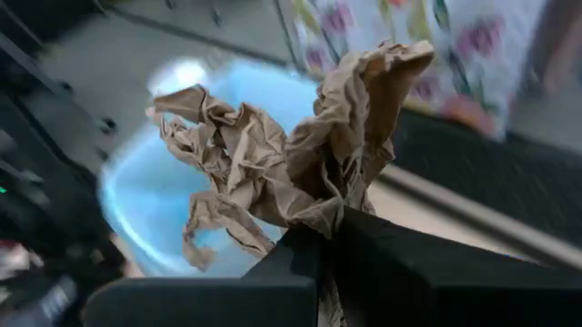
Looking through the camera, pixel (397, 32) is about 1.2 m away.
Pixel (89, 69) sits 3.1 m from the camera.
Looking through the camera, pixel (116, 175) is about 0.3 m away.
Pixel (532, 72) has a depth from the camera of 1.1 m.
The Euclidean distance from pixel (397, 32) to pixel (456, 85) measures 0.3 m.
The estimated depth of pixel (119, 179) from the camera is 0.3 m.
The direct distance between pixel (223, 32) and pixel (119, 179) works out to 2.8 m.
Pixel (223, 32) sits 2.8 m from the camera.
